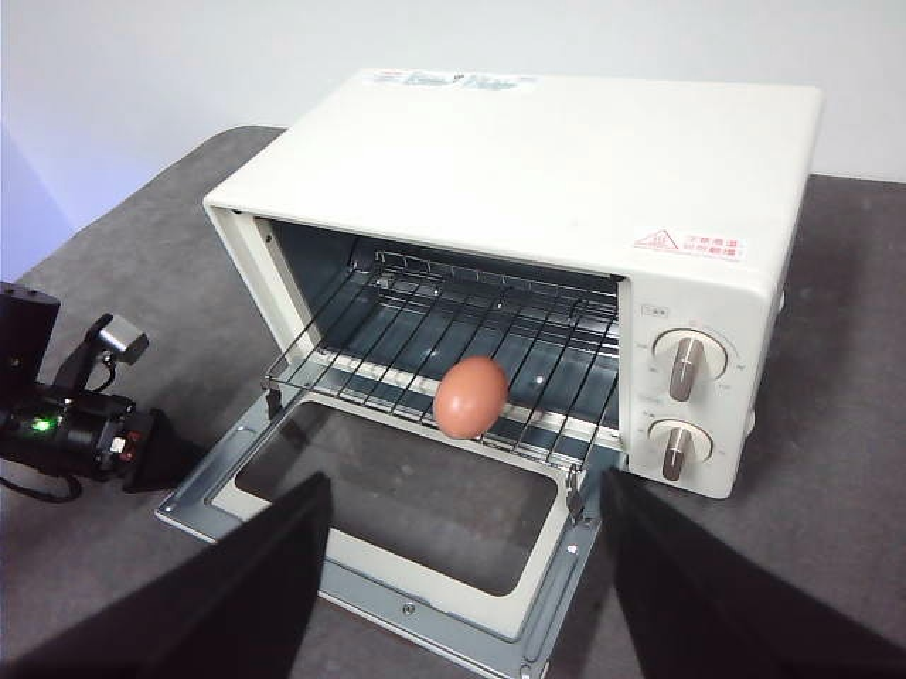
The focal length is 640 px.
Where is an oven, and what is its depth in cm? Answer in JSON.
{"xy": [595, 157], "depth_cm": 38.8}
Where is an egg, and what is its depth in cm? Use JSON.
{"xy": [470, 395], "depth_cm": 40.8}
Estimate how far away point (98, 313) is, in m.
0.71
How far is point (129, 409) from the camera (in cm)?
46.9
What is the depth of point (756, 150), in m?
0.37
